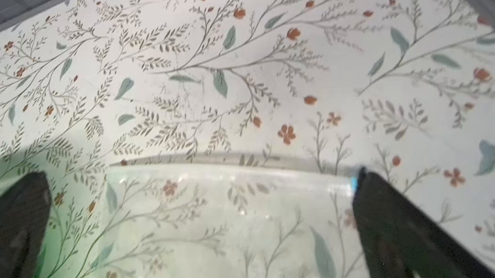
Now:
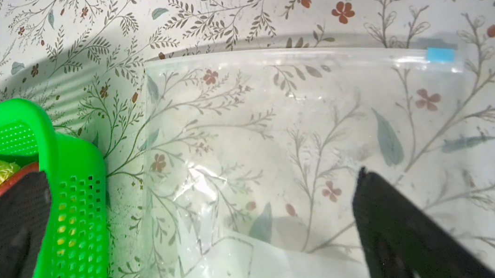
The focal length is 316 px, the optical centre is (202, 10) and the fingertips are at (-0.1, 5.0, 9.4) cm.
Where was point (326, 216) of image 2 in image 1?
out of view
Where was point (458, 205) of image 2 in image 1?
out of view
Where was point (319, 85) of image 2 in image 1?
[267, 202]
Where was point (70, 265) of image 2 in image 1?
out of view
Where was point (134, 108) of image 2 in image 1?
[90, 218]
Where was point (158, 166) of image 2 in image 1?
out of view
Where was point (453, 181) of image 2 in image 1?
out of view
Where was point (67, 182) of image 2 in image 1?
out of view
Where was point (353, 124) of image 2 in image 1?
[294, 241]
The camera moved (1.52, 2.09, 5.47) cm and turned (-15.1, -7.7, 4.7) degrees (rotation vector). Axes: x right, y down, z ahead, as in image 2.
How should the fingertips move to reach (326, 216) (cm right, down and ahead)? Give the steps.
Same point in image 1: out of view, so can't triangulate
Depth by eye ≈ 21.9 cm
Right of the camera ≈ 8.6 cm
Down from the camera ≈ 13.5 cm
Offset = (right, down, depth) - fingertips = (8.6, 13.5, 21.9) - (-0.1, 5.0, 9.4) = (8.7, 8.5, 12.5) cm
Between the fingers? no
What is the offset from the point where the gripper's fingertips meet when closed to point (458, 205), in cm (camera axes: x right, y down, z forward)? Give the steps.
Same point in image 1: out of view, so can't triangulate
Depth by eye ≈ 18.7 cm
Right of the camera ≈ 15.3 cm
Down from the camera ≈ 10.9 cm
Offset = (right, down, depth) - fingertips = (15.3, 10.9, 18.7) - (-0.1, 5.0, 9.4) = (15.4, 5.9, 9.3) cm
Between the fingers? no
